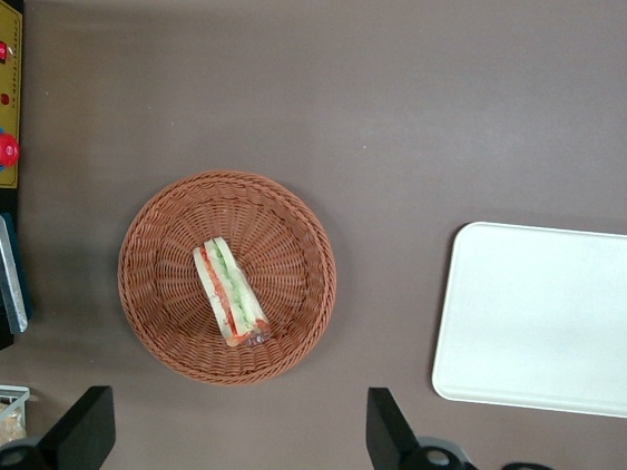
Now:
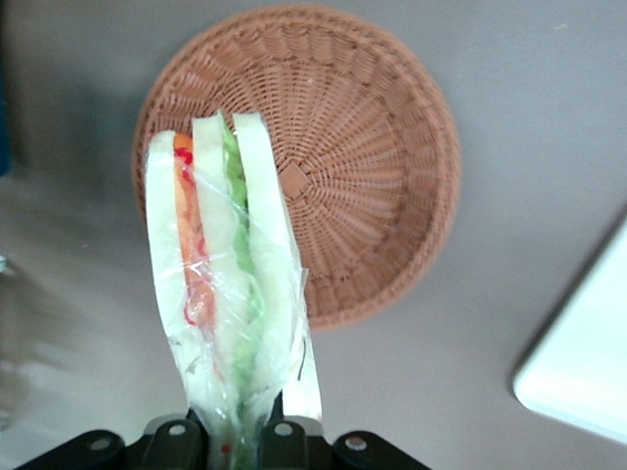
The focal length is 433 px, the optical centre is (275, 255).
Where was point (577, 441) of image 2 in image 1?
[496, 418]
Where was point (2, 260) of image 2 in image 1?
[27, 389]
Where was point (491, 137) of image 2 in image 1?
[349, 217]
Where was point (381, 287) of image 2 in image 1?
[307, 333]
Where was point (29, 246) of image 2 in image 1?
[47, 373]
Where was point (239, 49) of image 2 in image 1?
[175, 203]
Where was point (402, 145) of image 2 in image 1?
[294, 236]
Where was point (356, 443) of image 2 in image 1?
on the gripper
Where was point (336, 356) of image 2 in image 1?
[298, 400]
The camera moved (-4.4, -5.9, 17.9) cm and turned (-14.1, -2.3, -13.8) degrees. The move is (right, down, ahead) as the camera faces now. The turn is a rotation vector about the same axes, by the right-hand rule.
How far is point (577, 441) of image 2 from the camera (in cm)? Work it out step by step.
Match in image 1: (496, 418)
Lens distortion: small
With the camera's turn undone = (496, 418) rotated by (14.1, 2.3, 13.8) degrees = (470, 354)
Parallax in x = 470 - 577 = -107 px
Pixels from centre = 470 - 275 = 195 px
Depth = (focal length · move right - pixels from centre · move ahead) / parallax = (433 · (-4.4) - 195 · 17.9) / (-107) = (-1905.2 - 3490.5) / (-107) = -5395.7 / (-107) = 50.4 cm
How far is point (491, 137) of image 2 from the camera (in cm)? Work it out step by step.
Match in image 1: (349, 217)
Lens distortion: small
With the camera's turn undone = (349, 217) rotated by (14.1, 2.3, 13.8) degrees = (392, 128)
Parallax in x = 392 - 491 = -99 px
Pixels from centre = 392 - 275 = 117 px
Depth = (focal length · move right - pixels from centre · move ahead) / parallax = (433 · (-4.4) - 117 · 17.9) / (-99) = (-1905.2 - 2094.3) / (-99) = -3999.5 / (-99) = 40.4 cm
